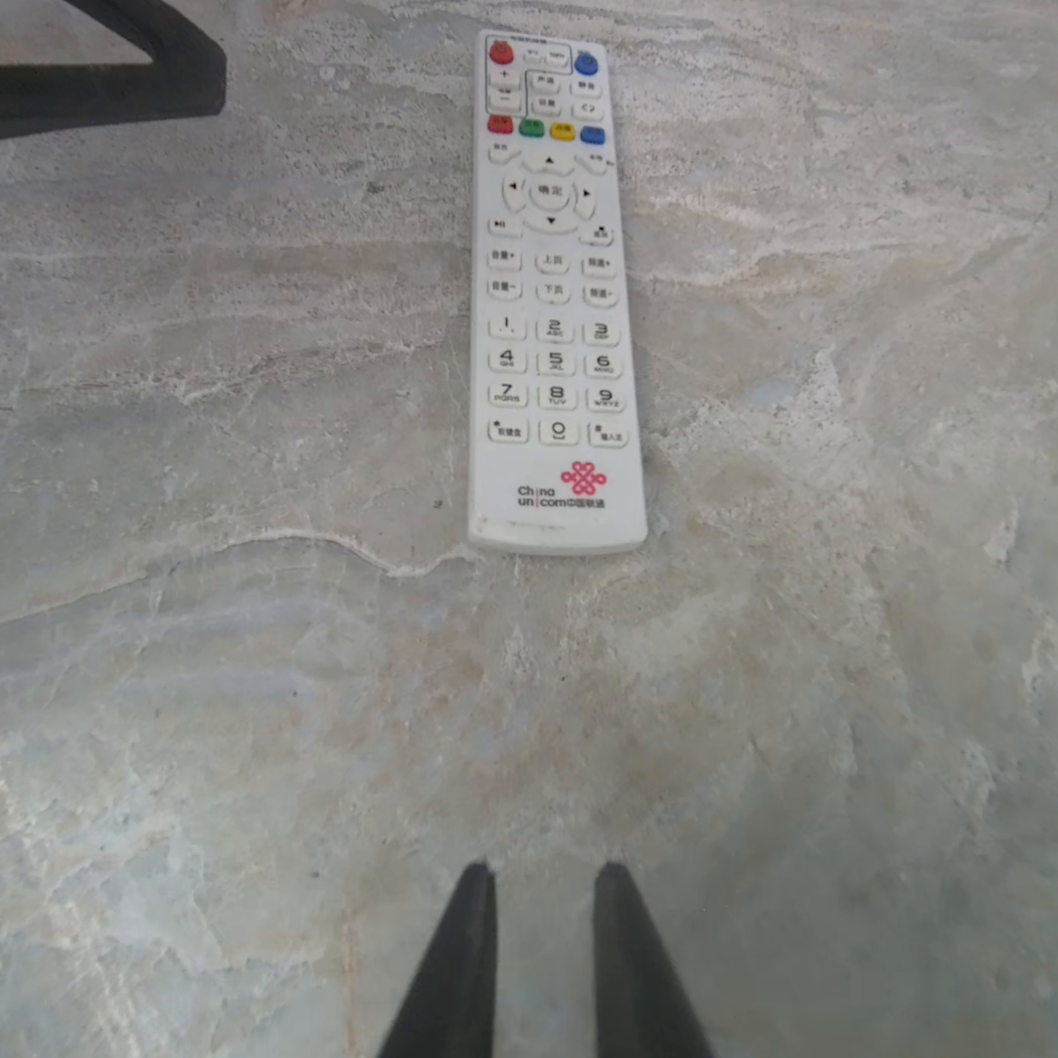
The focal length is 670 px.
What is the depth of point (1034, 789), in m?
0.20
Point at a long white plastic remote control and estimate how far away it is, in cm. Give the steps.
Pixel: (553, 380)
Endpoints: (473, 292), (627, 294)
Span in the image = √((627 - 473)² + (294 - 292)²) = 154 px
True span ≈ 4.7 cm
Depth = focal length × true span / span in the image = 670 × 4.7 / 154 = 20.4 cm
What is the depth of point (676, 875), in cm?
17.6
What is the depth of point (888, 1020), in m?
0.17
